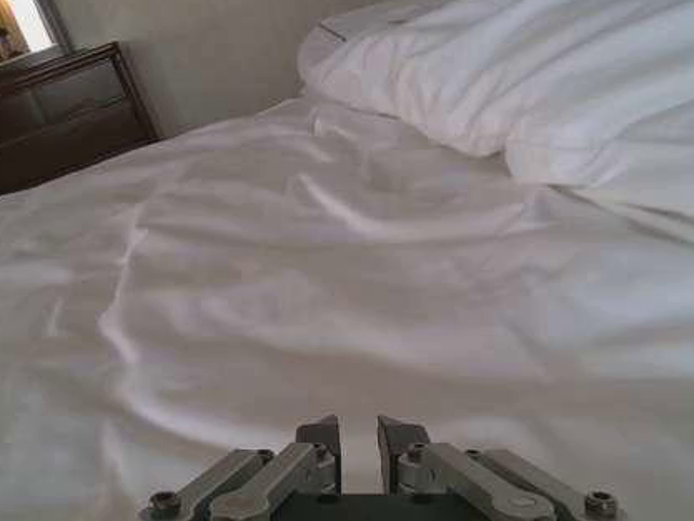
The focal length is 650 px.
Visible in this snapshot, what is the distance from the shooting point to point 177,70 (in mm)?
3150

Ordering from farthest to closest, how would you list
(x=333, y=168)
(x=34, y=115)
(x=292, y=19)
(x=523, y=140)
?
(x=292, y=19)
(x=34, y=115)
(x=333, y=168)
(x=523, y=140)

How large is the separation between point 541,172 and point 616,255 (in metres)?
0.131

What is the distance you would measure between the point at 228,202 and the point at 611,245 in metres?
0.420

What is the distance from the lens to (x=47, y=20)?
9.535 feet

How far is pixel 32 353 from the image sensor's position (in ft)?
1.650

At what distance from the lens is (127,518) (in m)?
0.321

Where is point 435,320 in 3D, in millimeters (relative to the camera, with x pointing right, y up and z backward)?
(50, -34, -372)

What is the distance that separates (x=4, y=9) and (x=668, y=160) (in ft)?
10.564

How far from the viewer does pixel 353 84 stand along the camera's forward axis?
0.942m

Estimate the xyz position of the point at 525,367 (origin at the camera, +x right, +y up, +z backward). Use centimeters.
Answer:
(8.6, -5.2, -31.6)

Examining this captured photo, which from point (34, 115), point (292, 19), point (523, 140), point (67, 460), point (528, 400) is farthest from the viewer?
point (292, 19)

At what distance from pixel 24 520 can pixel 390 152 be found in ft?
1.728

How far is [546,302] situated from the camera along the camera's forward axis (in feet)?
1.134

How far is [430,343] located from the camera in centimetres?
35.8

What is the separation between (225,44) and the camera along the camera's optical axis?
316.2 centimetres

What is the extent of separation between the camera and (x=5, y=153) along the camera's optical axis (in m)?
2.654

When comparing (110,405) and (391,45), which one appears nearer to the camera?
(110,405)

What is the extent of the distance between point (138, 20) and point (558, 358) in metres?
3.157

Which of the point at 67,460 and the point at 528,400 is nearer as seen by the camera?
the point at 528,400

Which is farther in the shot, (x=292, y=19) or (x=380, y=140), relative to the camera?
(x=292, y=19)

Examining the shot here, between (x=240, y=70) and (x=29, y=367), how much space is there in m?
2.928

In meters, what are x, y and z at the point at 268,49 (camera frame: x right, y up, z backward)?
(-0.383, 1.032, -3.218)
